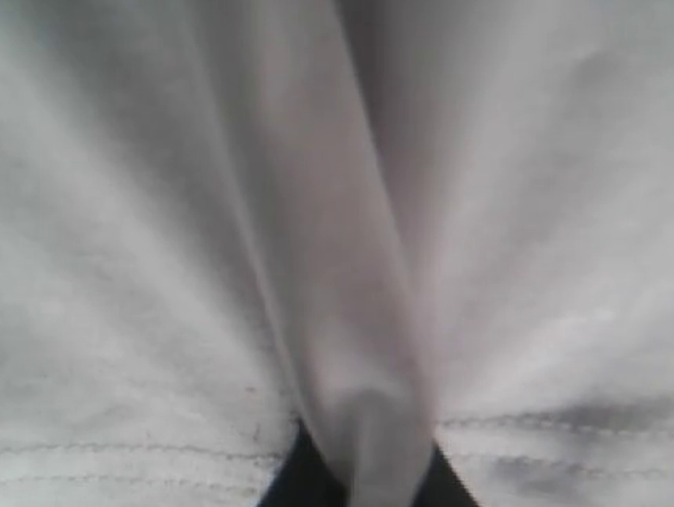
Which would the camera see as farther away: the spot at (645, 21) or the spot at (177, 432)?
The spot at (177, 432)
Is the spot at (376, 198) nearer than 20 cm to the camera or not? Answer yes or no.
Yes
How far is the spot at (389, 7) from me, looking through this camera in centimetres? A rough figure will do.
9 cm
What's the length of the vector from the spot at (204, 462) to the spot at (182, 245) in centimetres? A rough figure will do.
4 cm
Check which of the spot at (137, 120) and the spot at (204, 462) is farther from the camera.
The spot at (204, 462)
the depth at the spot at (182, 245) in centimetres? A rough figure will do.
10 cm
Distance between the spot at (376, 198) and the spot at (389, 7) please
In centimetres, please. A rough figure will do.
2 cm
